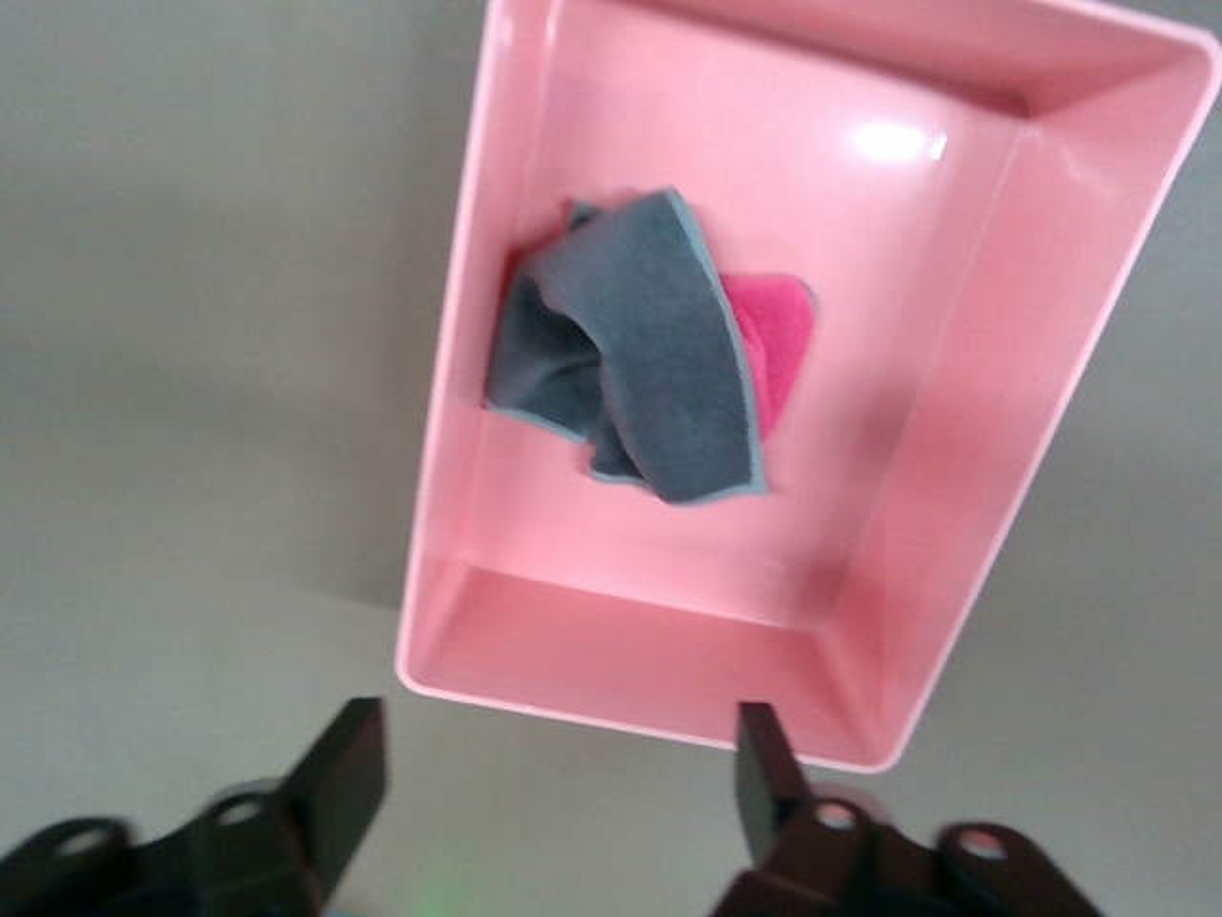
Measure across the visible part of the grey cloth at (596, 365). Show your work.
Real span ≈ 12.5 cm
Edges: (488, 389), (738, 335)
Span in pixels = √((738 - 488)² + (389 - 335)²) = 256 px
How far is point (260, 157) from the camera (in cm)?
34.7
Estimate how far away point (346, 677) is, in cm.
45.9
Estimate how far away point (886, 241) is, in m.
0.360
